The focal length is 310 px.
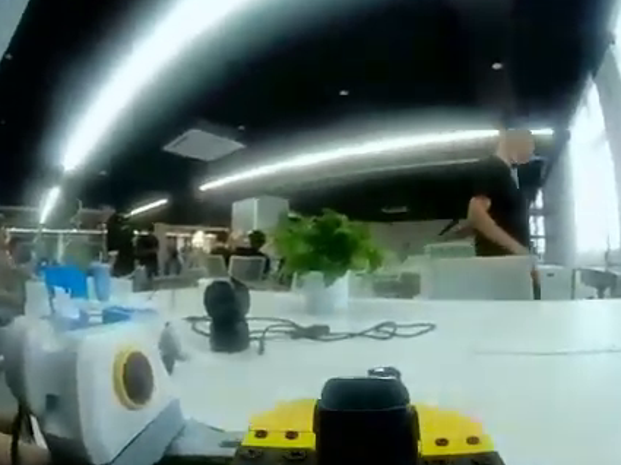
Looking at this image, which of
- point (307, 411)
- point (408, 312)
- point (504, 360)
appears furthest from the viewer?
point (408, 312)

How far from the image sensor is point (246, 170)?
15.337 ft

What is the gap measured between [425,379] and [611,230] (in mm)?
2861

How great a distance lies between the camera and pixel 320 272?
912 millimetres

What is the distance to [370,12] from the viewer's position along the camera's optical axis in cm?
186.1

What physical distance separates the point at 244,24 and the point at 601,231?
367.9 centimetres

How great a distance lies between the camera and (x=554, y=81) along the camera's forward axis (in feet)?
7.096

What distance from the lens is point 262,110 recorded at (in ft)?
10.794

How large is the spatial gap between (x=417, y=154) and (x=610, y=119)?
2827mm

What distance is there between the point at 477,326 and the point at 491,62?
2682mm

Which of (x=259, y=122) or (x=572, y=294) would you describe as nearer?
(x=572, y=294)

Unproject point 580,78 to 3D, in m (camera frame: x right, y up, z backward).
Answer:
(2.614, 1.722, -1.967)

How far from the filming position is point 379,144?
3.830 m

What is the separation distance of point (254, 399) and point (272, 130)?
3749mm

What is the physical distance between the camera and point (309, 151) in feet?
14.125

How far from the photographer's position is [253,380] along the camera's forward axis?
0.401 m

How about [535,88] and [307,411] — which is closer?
[307,411]

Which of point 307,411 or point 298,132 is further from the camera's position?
point 298,132

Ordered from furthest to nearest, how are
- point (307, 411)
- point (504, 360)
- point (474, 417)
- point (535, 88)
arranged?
point (535, 88), point (504, 360), point (474, 417), point (307, 411)

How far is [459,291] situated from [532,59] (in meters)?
2.404

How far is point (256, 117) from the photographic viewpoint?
11.282 ft

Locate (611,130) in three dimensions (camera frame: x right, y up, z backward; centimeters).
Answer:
(251.8, 100.0, -162.1)

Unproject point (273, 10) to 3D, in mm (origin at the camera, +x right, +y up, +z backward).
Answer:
(-371, 1634, -1867)
